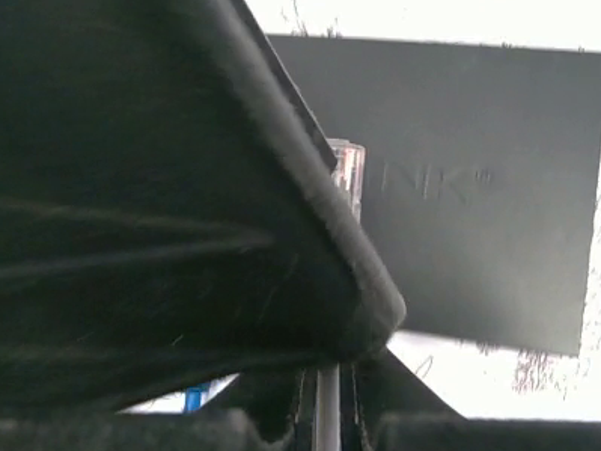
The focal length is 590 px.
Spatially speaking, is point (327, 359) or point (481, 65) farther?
point (481, 65)

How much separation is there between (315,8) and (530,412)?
0.175 meters

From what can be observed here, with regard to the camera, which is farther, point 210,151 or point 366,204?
point 366,204

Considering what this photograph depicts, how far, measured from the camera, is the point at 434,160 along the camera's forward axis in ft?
0.638

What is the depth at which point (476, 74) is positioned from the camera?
19.5 centimetres

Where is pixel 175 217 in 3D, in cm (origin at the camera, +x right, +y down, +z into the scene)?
(-1.4, -0.1, 6.8)

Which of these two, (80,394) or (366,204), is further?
(366,204)

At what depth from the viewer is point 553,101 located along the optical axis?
0.187m

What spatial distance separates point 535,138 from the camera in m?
0.187

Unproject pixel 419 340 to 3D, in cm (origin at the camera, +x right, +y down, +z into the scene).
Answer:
(4.3, 4.1, 21.1)

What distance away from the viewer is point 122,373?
0.256 feet

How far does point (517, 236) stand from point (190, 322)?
13.4cm

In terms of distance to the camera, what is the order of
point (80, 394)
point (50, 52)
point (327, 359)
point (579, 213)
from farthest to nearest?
point (579, 213)
point (327, 359)
point (80, 394)
point (50, 52)

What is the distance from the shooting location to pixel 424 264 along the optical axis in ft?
0.626

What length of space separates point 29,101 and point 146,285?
0.085 ft

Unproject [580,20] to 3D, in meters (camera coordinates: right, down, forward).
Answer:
(0.103, -0.076, 0.212)

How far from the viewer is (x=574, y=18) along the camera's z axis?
0.699 feet

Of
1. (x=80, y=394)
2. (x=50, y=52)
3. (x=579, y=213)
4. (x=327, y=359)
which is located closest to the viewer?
(x=50, y=52)

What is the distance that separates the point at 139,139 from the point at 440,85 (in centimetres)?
15.7

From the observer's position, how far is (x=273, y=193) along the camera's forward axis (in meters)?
0.070

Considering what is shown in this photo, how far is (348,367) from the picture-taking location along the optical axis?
0.097 meters

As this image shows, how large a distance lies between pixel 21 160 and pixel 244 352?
0.141 ft

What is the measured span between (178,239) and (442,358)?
6.30 inches
